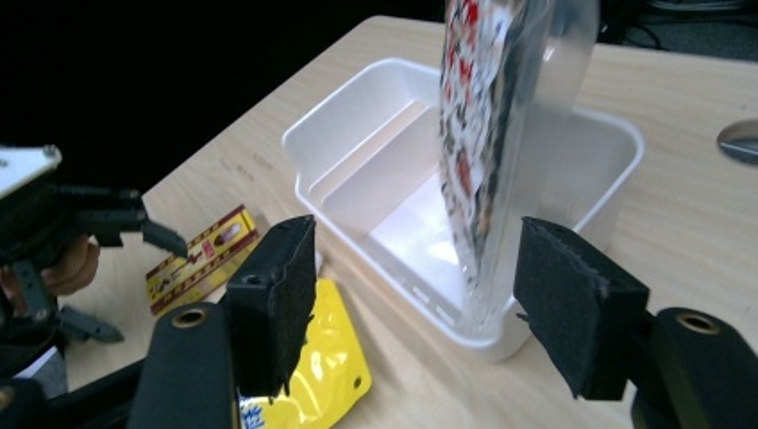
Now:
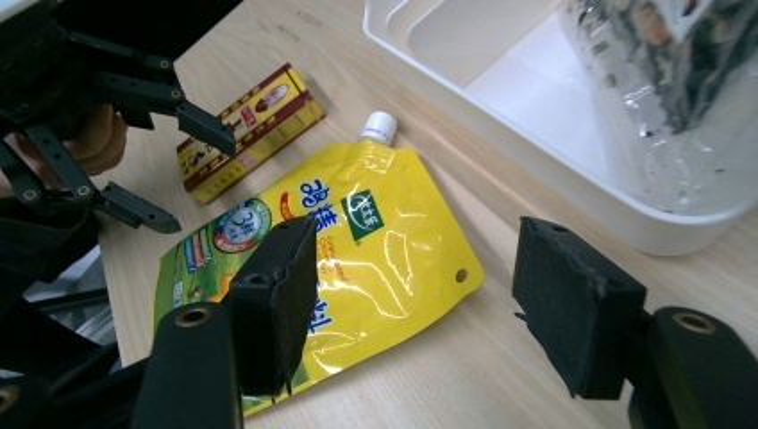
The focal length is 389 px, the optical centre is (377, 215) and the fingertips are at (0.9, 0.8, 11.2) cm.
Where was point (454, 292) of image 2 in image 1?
[353, 395]
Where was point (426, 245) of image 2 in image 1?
[336, 357]
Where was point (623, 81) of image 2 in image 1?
[459, 240]
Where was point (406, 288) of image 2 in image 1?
[322, 393]
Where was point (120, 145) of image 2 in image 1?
[92, 268]
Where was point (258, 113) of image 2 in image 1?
[216, 247]
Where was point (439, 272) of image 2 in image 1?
[344, 379]
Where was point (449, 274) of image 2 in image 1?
[350, 381]
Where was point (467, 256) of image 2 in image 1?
[362, 366]
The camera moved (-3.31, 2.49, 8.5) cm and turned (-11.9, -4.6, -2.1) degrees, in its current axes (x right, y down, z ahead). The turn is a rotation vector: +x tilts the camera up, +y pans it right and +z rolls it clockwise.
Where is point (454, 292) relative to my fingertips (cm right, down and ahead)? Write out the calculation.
Match in image 1: (353, 395)
Lens distortion: small
With the camera's turn undone = (353, 395) rotated by (11.9, 4.6, 2.1) degrees = (380, 304)
Disparity in x = 380 - 454 = -74 px
Pixels from centre = 380 - 377 = 3 px
Depth = (focal length × move right - pixels from centre × move ahead) / disparity = (389 × (-3.31) - 3 × 8.5) / (-74) = (-1287.59 - 25.5) / (-74) = -1313.09 / (-74) = 17.7 cm
Right of the camera = (x - centre x) × depth / focal length = (454 - 377) × 17.7 / 389 = 3.5 cm
Down from the camera = (y - centre y) × depth / focal length = (292 - 215) × 17.7 / 389 = 3.5 cm
Offset = (right, down, depth) - fingertips = (3.5, 3.5, 17.7) - (0.9, 0.8, 11.2) = (2.6, 2.7, 6.5) cm
Between the fingers? no
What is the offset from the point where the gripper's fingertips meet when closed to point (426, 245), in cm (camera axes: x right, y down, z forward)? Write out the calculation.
Match in image 1: (336, 357)
Lens distortion: small
With the camera's turn undone = (336, 357) rotated by (11.9, 4.6, 2.1) degrees = (365, 269)
Disparity in x = 365 - 426 = -61 px
Pixels from centre = 365 - 377 = -12 px
Depth = (focal length × move right - pixels from centre × move ahead) / disparity = (389 × (-3.31) - (-12) × 8.5) / (-61) = (-1287.59 - (-102)) / (-61) = -1185.59 / (-61) = 19.4 cm
Right of the camera = (x - centre x) × depth / focal length = (426 - 377) × 19.4 / 389 = 2.4 cm
Down from the camera = (y - centre y) × depth / focal length = (245 - 215) × 19.4 / 389 = 1.5 cm
Offset = (right, down, depth) - fingertips = (2.4, 1.5, 19.4) - (0.9, 0.8, 11.2) = (1.5, 0.7, 8.2) cm
Between the fingers? no
